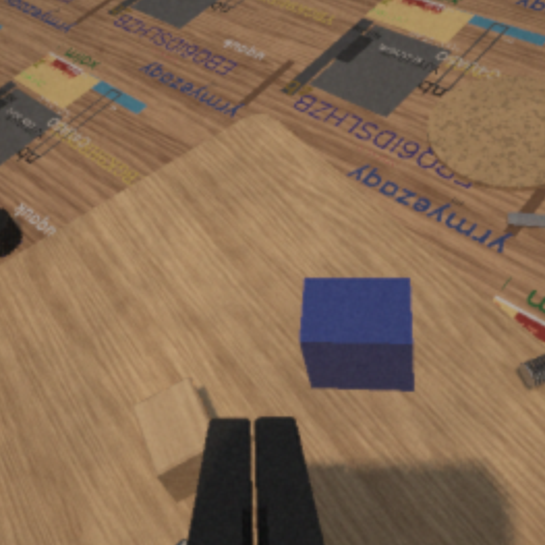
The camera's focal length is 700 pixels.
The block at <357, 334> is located 17 centimeters from the end effector's fingertips.
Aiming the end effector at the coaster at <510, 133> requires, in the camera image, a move up.
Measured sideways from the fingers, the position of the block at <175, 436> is 3 centimeters left.
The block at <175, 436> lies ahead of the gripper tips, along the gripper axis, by 14 centimeters.
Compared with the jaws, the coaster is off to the right.
